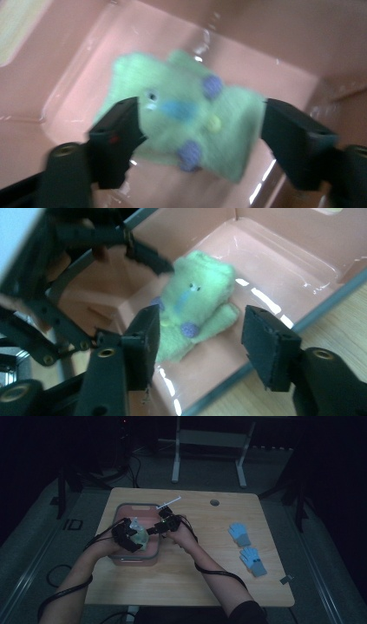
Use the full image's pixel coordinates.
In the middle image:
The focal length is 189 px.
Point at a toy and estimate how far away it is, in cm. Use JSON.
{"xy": [195, 301], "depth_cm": 17.7}
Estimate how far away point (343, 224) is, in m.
0.161
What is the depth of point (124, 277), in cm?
24.3
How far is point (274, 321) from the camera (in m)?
0.082
